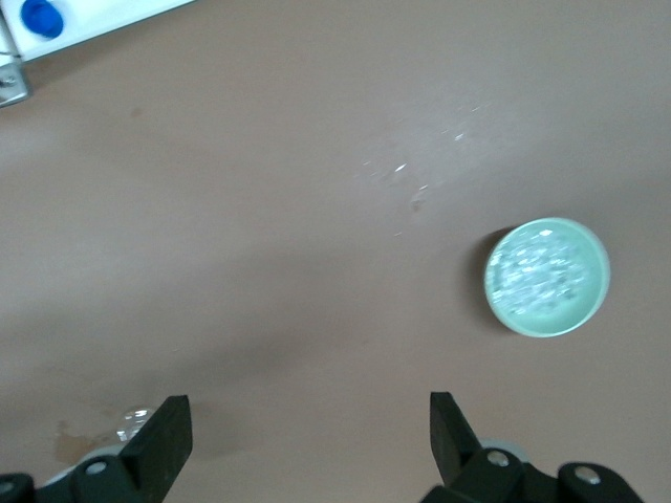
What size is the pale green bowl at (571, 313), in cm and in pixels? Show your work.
Physical span ~ 13.5 cm
Opposite edges: (484, 277), (609, 277)
Span in the image = 609 - 484 = 125 px
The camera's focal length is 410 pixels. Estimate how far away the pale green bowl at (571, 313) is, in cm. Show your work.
Distance from the camera = focal length * physical span / span in the image = 410 * 13.5 / 125 = 44.3 cm
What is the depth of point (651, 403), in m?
0.521
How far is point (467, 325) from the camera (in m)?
0.512
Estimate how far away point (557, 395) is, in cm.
52.1
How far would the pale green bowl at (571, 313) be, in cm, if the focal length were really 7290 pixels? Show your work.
Distance from the camera = focal length * physical span / span in the image = 7290 * 13.5 / 125 = 787.3 cm
